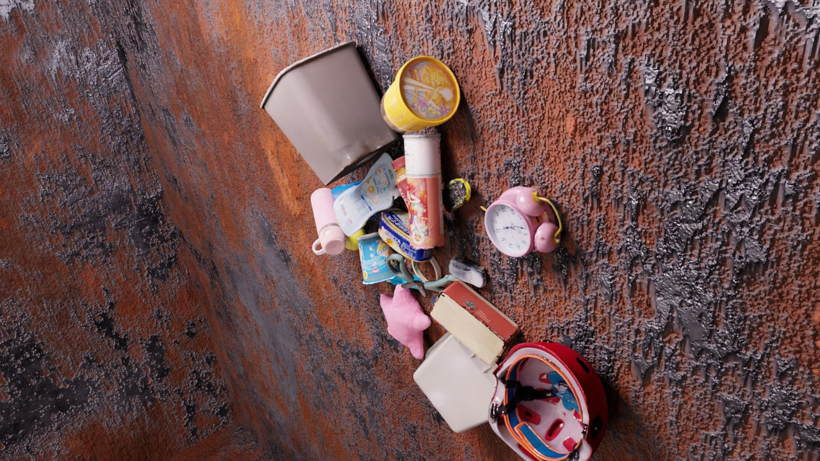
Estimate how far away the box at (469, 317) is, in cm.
117.2
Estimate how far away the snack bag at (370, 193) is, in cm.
129.2
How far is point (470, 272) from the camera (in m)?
1.17
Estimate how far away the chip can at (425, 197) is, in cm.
111.7
